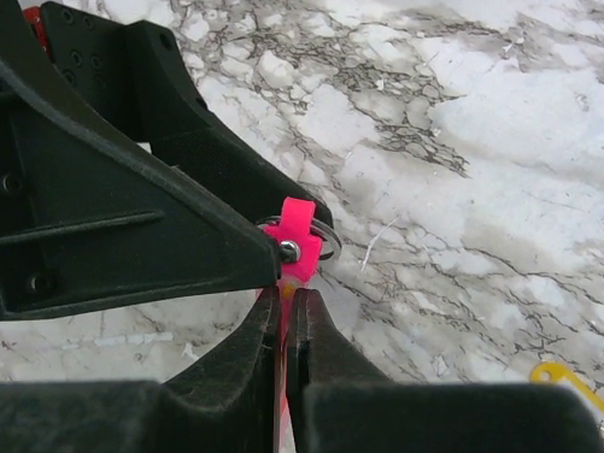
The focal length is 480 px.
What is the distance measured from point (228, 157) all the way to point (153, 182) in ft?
0.199

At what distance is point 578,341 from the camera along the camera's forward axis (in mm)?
246

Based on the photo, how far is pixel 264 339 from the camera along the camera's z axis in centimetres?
10.0

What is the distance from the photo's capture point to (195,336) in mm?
312

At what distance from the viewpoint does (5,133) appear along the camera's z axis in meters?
0.138

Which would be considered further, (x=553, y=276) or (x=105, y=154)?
(x=553, y=276)

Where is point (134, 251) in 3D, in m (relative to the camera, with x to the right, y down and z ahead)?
(-0.048, 0.007, 0.137)

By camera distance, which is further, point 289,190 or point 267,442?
point 289,190

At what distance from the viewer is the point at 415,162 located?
306 mm

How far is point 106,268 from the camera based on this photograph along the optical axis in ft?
0.461

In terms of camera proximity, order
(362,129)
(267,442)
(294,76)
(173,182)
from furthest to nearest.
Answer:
(294,76) > (362,129) > (173,182) > (267,442)

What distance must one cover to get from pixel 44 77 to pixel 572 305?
0.862 ft

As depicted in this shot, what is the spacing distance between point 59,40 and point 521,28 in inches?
11.12

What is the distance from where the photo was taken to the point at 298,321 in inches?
4.40

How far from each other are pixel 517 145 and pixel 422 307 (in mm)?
117

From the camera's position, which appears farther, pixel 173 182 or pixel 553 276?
pixel 553 276

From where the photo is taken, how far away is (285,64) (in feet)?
1.191

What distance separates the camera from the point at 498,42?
31.6 cm

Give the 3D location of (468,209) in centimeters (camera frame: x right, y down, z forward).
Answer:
(10.1, -1.1, 28.6)

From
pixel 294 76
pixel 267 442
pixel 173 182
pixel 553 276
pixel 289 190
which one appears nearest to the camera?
pixel 267 442

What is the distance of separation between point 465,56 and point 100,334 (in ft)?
1.042

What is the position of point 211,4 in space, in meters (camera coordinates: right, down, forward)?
(-0.077, -0.189, 0.407)

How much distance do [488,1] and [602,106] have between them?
109 millimetres
